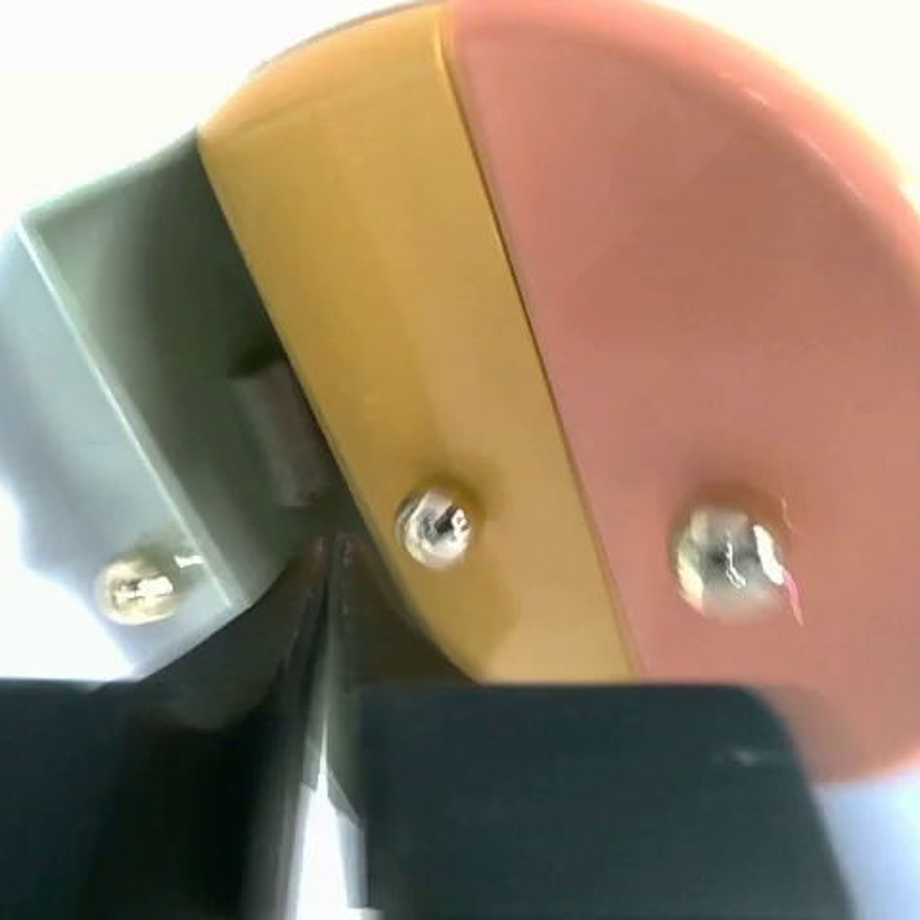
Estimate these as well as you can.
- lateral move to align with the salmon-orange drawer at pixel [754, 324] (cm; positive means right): 7.4
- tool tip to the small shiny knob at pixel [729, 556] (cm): 7.9
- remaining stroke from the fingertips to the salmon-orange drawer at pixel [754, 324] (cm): 2.0
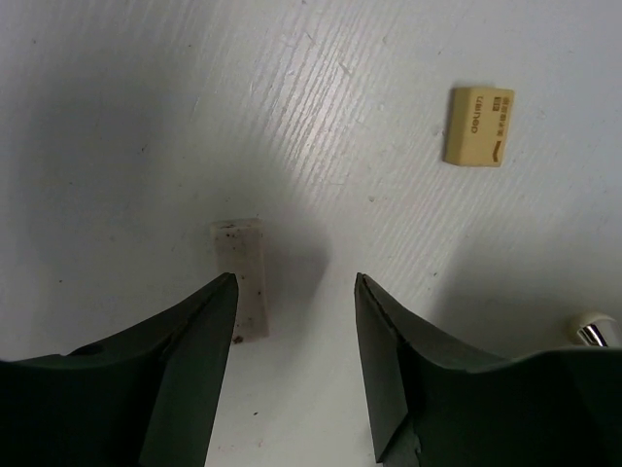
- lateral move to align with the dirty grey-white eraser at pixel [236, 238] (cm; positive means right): -2.4
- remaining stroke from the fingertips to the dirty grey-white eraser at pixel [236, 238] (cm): 1.5
